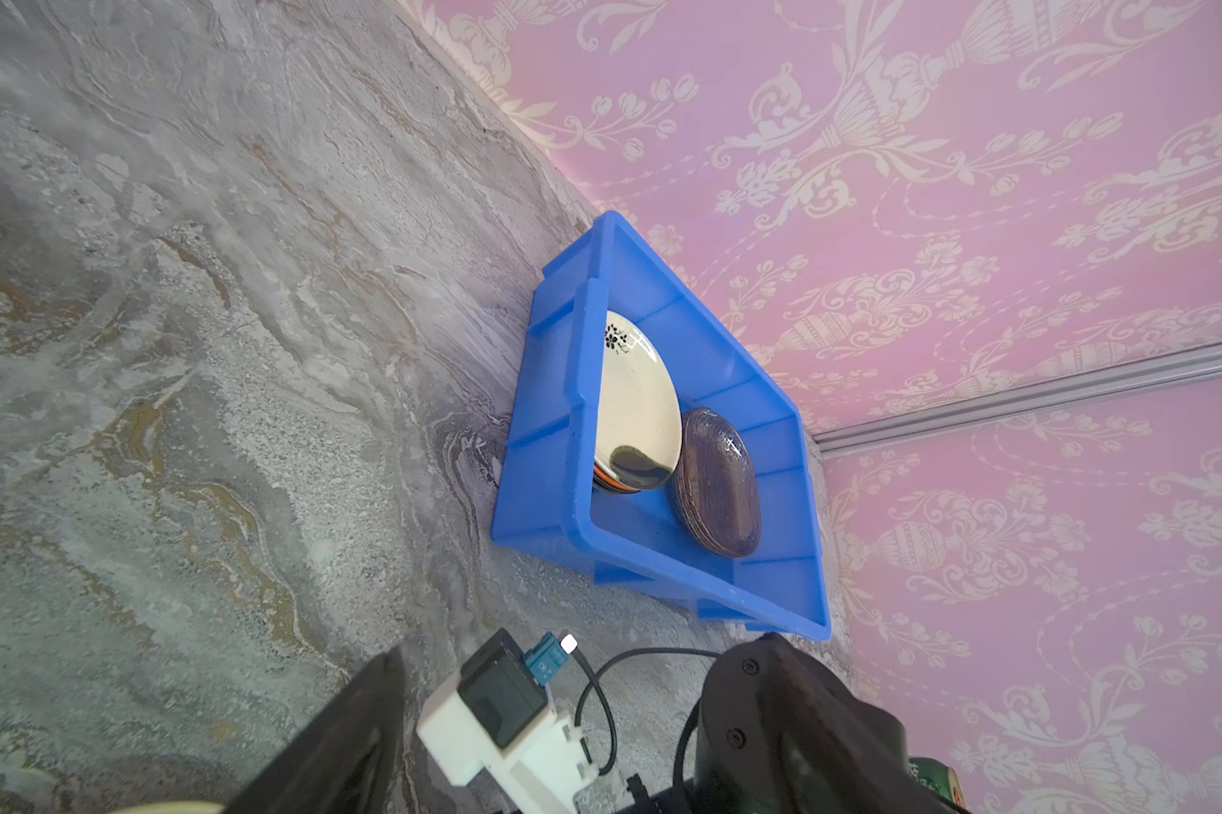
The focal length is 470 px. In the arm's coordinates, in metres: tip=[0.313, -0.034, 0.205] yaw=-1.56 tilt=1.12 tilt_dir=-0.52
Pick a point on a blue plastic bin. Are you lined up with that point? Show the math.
Blue plastic bin: at (617, 538)
Spot straight below the gripper: (273, 657)
Offset right in the image ≈ 0.130 m
Offset up in the image ≈ 0.053 m
Image right, in the arm's axes = (cos(yaw), sin(yaw)) = (cos(-1.56), sin(-1.56)) = (0.011, -1.000)
Image up, in the arm's axes = (-sin(yaw), cos(yaw)) = (1.000, 0.011)
Move = offset right * image right + offset up * image up = 0.130 * (0.011, -1.000) + 0.053 * (1.000, 0.011) = (0.054, -0.129) m
New position = tip + move = (0.313, -0.034) + (0.054, -0.129) = (0.367, -0.163) m
Length of the move = sqrt(0.054^2 + (-0.129)^2) = 0.140 m
Lined up (within 0.02 m)? 0.140 >= 0.02, so no
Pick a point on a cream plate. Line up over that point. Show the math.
Cream plate: at (640, 430)
Spot straight below the gripper: (273, 657)
Offset right in the image ≈ 0.245 m
Offset up in the image ≈ 0.164 m
Image right, in the arm's axes = (cos(yaw), sin(yaw)) = (cos(-1.56), sin(-1.56)) = (0.011, -1.000)
Image up, in the arm's axes = (-sin(yaw), cos(yaw)) = (1.000, 0.011)
Move = offset right * image right + offset up * image up = 0.245 * (0.011, -1.000) + 0.164 * (1.000, 0.011) = (0.167, -0.243) m
New position = tip + move = (0.313, -0.034) + (0.167, -0.243) = (0.480, -0.277) m
Length of the move = sqrt(0.167^2 + (-0.243)^2) = 0.295 m
Lined up to begin with (within 0.02 m)? 0.295 >= 0.02, so no
